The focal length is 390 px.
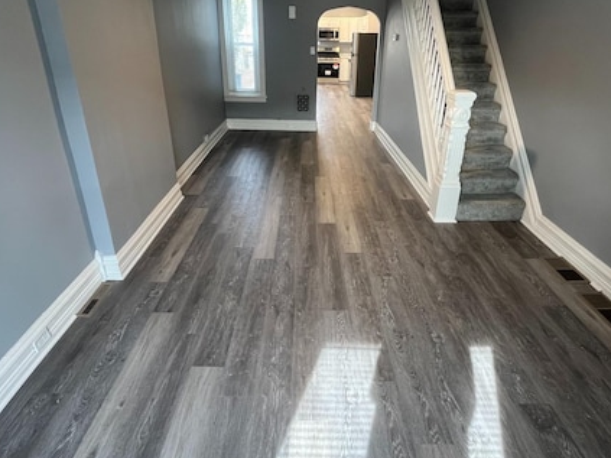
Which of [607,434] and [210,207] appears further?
[210,207]

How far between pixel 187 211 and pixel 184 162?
0.94 metres

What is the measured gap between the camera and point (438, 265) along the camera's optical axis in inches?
107

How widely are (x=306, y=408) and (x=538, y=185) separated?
2.57m

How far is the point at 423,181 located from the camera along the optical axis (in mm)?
3693

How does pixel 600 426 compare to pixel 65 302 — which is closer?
pixel 600 426

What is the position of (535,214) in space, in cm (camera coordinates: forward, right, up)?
(311, 185, 13)

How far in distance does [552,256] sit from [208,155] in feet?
12.3

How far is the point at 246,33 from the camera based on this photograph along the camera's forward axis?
5.39 meters

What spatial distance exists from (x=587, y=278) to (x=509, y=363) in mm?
1081

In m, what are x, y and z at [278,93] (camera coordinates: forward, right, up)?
(5.73, -0.42, 2.09)

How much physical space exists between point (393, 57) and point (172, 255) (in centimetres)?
374

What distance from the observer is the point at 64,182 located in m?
2.04

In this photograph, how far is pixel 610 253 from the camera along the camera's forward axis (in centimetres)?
240

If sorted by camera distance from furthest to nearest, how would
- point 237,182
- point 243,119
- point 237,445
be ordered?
point 243,119 → point 237,182 → point 237,445

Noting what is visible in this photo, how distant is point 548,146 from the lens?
2940mm

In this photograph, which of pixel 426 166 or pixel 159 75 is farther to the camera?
pixel 426 166

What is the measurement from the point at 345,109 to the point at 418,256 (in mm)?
5240

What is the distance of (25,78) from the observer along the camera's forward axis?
5.55 ft

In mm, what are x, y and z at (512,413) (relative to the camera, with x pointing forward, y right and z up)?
(1717, 871, -766)

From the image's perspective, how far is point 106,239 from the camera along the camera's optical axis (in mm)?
2380

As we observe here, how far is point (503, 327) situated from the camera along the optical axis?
2.17 m

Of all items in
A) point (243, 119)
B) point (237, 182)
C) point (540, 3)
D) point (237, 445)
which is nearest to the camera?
point (237, 445)
